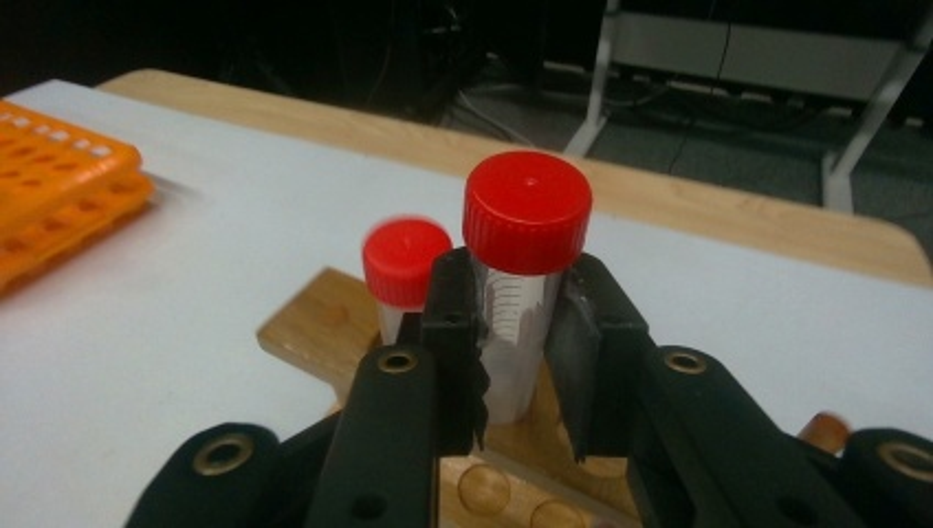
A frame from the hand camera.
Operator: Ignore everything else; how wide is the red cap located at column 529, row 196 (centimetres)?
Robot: About 1.8cm.
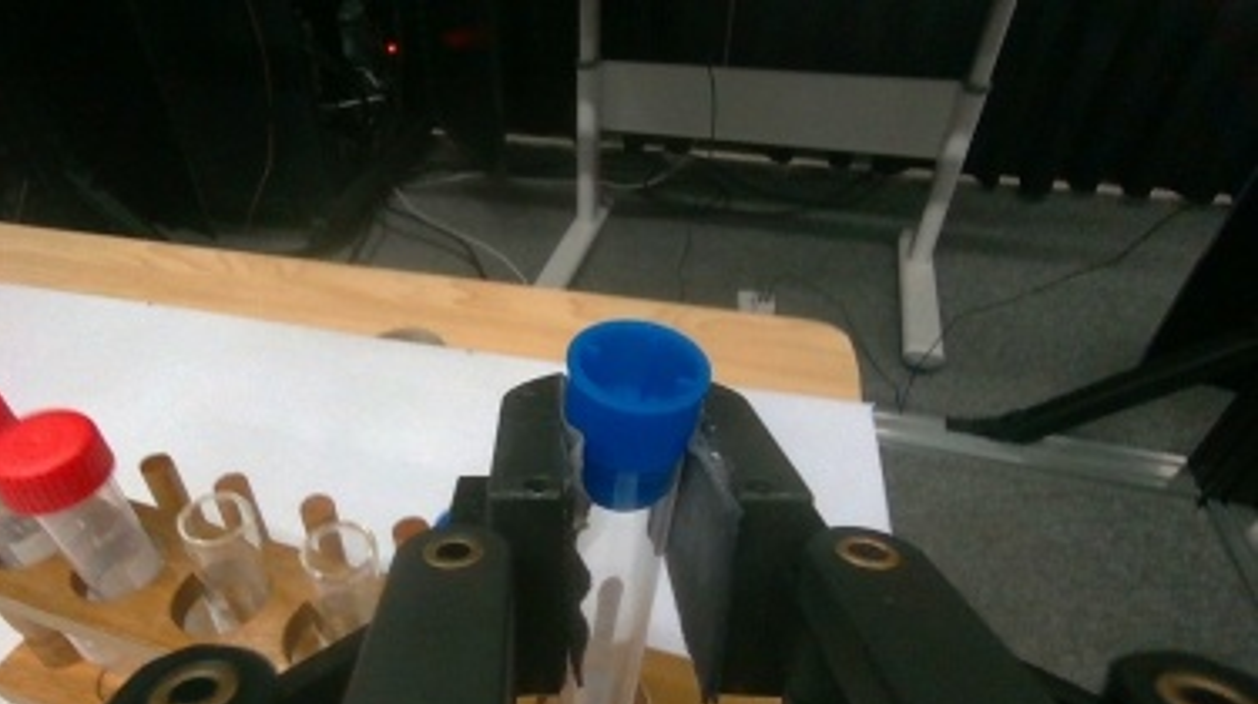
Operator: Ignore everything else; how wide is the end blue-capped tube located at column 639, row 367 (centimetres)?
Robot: About 1.5cm.
